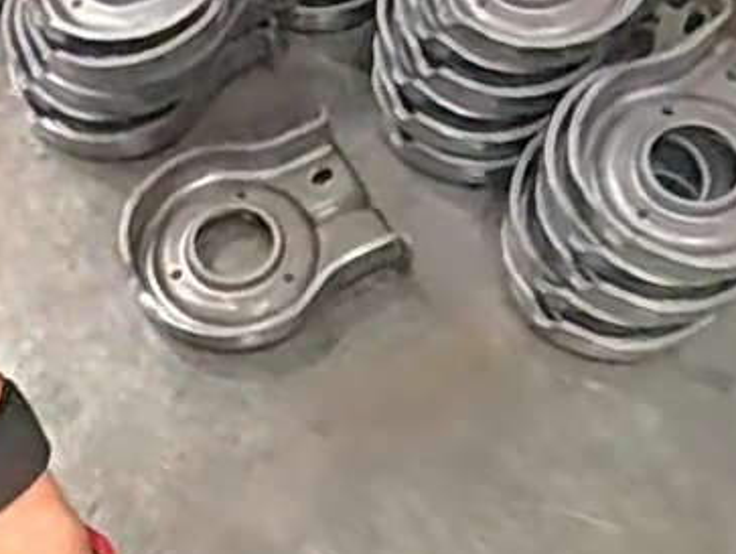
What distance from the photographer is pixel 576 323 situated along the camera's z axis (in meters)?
0.54

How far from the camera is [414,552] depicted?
50.2 cm

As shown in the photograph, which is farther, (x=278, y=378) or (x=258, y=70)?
(x=258, y=70)

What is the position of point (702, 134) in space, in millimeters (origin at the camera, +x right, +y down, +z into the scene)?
(144, -62, 520)

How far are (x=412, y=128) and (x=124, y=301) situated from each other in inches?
6.38

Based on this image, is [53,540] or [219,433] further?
[219,433]

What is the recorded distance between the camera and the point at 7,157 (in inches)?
22.99

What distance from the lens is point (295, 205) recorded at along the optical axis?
0.57m

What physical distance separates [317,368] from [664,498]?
0.525 ft

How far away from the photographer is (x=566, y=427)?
1.761 ft

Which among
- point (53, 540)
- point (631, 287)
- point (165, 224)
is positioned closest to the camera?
point (53, 540)

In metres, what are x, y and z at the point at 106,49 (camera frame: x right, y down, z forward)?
(-0.118, -0.102, 0.521)

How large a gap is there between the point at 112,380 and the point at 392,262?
5.48 inches

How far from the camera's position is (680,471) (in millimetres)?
534

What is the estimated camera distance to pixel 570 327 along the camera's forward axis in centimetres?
54.1

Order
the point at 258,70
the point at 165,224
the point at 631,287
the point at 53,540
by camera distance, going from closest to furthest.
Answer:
the point at 53,540
the point at 631,287
the point at 165,224
the point at 258,70

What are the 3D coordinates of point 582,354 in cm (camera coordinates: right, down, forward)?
(9.8, 3.5, 55.2)

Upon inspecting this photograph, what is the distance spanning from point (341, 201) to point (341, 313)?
0.198ft

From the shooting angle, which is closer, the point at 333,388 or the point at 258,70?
the point at 333,388

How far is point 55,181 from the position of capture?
0.58 meters

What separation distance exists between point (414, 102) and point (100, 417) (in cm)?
21.0

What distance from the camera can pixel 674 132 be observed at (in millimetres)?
524

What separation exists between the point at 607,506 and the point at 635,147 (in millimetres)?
156
